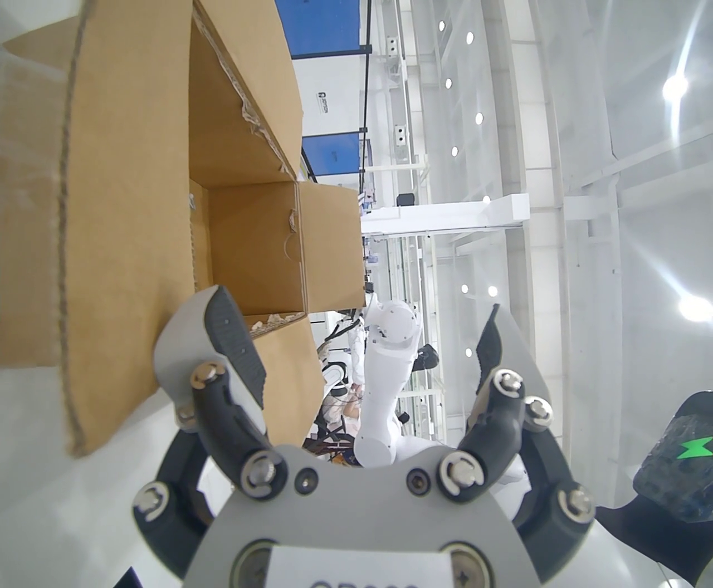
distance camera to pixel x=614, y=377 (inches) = 150.8
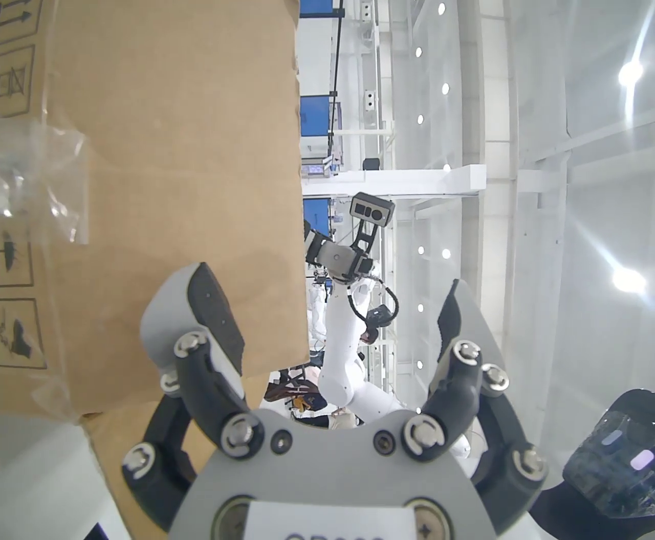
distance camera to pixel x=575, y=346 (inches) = 140.3
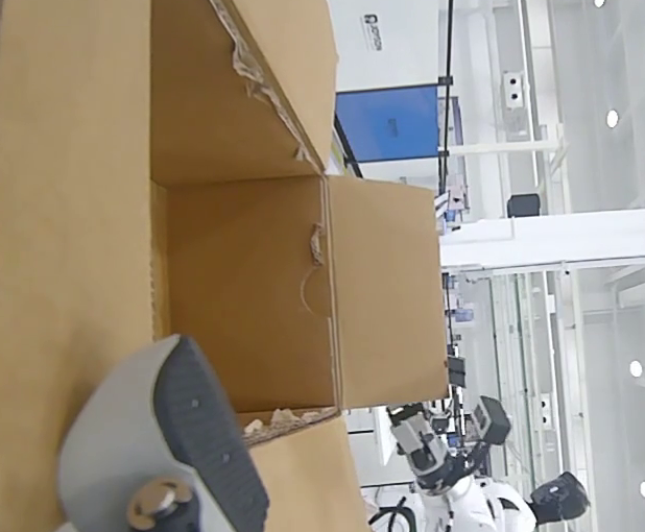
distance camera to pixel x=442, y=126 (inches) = 167.8
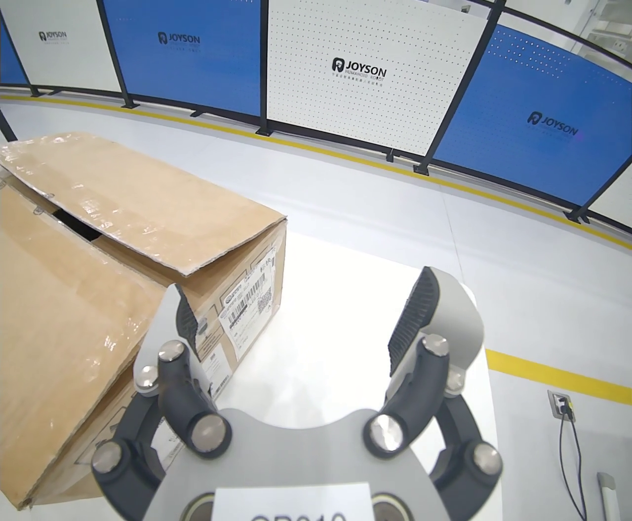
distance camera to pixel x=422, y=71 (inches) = 62.8
